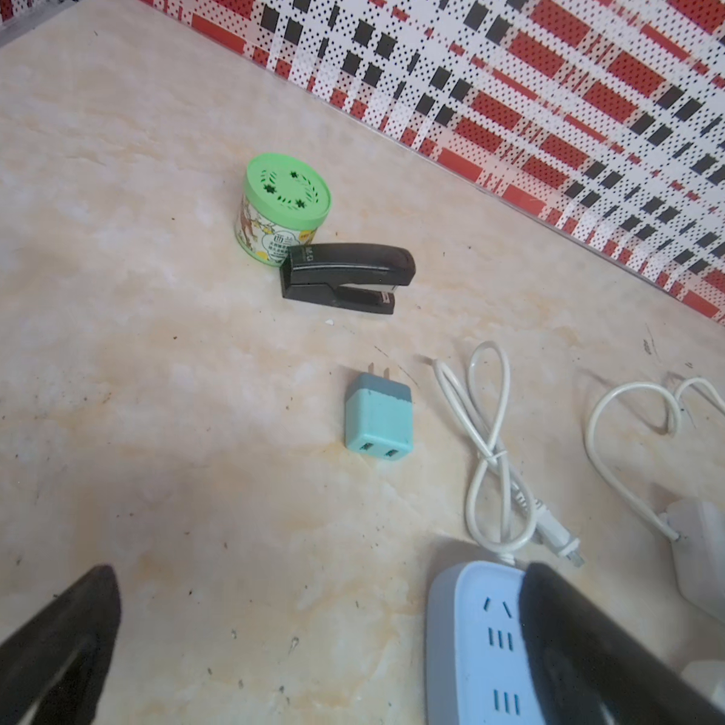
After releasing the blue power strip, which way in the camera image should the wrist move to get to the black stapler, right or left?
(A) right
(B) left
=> B
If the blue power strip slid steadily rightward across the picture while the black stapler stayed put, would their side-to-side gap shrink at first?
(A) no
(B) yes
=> A
